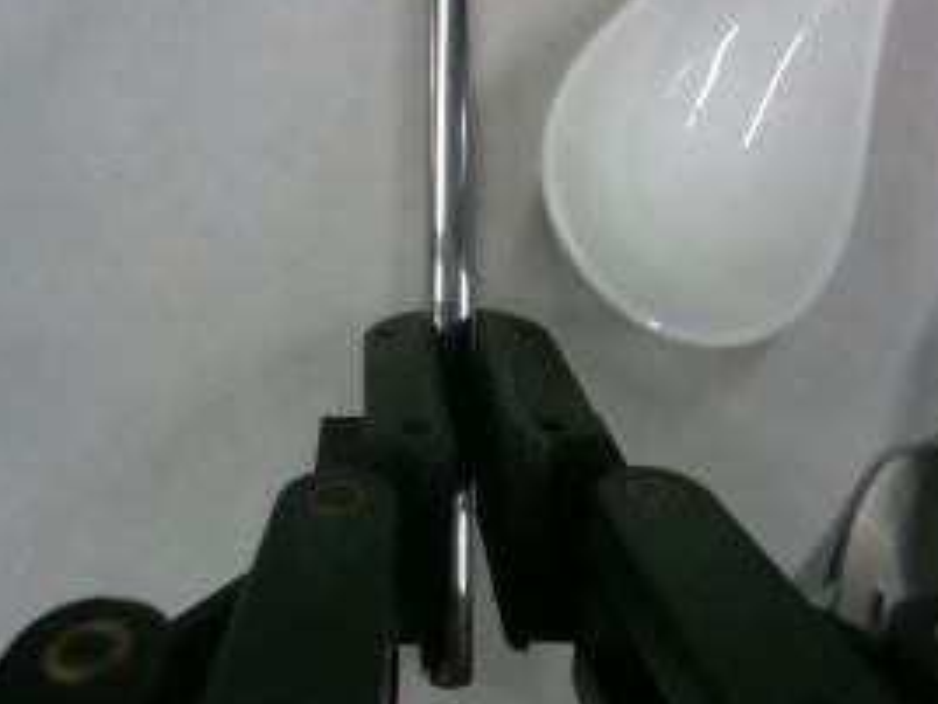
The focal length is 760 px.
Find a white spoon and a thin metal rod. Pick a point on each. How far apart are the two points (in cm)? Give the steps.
White spoon: at (705, 138), depth ~ 10.2 cm
Thin metal rod: at (442, 22), depth ~ 11.0 cm
Gap across the image ~ 4.0 cm
Depth gap = 11.0 - 10.2 = 0.8 cm
Distance = sqrt(gap across the image**2 + depth gap**2) = sqrt(4.0**2 + 0.8**2) = 4.1 cm
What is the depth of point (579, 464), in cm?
7.0
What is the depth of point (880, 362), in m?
0.113
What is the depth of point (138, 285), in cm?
11.2
